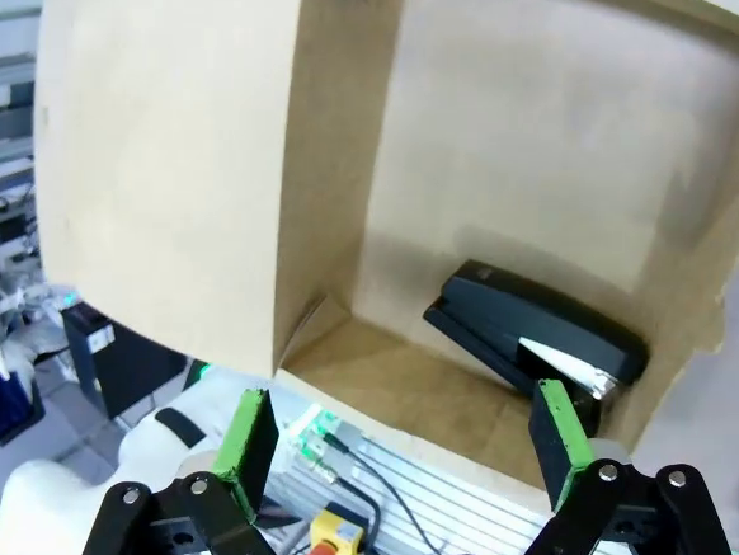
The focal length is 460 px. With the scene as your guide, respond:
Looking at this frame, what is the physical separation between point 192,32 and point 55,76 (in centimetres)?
12.0

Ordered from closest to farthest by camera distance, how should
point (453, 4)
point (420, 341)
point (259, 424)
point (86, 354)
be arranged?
point (259, 424), point (453, 4), point (420, 341), point (86, 354)

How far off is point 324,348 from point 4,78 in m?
1.704

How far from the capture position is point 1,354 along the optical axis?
1519 mm

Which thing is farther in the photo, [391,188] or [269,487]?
[269,487]

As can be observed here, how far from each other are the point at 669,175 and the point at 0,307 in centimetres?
202.3

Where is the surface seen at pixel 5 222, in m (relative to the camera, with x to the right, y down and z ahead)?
(-1.306, -0.198, 1.292)

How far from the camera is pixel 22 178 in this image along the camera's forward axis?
1557 millimetres

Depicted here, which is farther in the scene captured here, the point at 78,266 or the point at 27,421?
the point at 27,421

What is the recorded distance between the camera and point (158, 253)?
0.238 meters

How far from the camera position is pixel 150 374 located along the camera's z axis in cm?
187.2

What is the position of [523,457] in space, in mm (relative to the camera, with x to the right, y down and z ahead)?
(79, 93, 218)

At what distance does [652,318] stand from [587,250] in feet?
0.174

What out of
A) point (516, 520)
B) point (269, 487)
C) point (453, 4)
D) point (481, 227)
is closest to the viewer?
point (453, 4)

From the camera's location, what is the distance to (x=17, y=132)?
1.326 meters

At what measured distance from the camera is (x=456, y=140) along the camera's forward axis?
0.239 m

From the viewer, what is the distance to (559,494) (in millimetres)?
100

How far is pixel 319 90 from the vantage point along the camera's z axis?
0.197m

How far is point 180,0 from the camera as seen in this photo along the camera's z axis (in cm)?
17.6

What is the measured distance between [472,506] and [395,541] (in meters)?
0.174

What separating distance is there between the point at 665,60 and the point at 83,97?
308 millimetres

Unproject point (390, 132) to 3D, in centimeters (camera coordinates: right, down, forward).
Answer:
(1.2, -8.3, 25.7)

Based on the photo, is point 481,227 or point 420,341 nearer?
point 481,227
